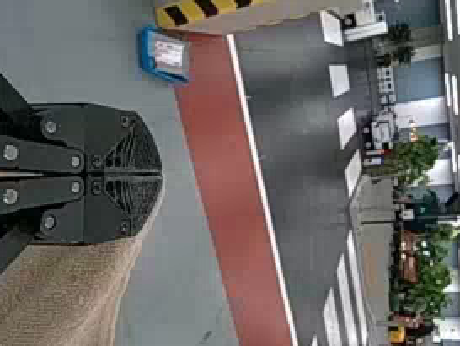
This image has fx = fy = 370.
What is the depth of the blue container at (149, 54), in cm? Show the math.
Actual size ≈ 22.8 cm
Edge pixels: (140, 54), (186, 54)
Size in pixels = 186 - 140 = 46 px
Depth = focal length × actual size / size in pixels = 370 × 22.8 / 46 = 183.4 cm
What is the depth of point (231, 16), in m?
2.02
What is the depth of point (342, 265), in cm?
558.8
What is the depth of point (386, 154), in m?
9.18
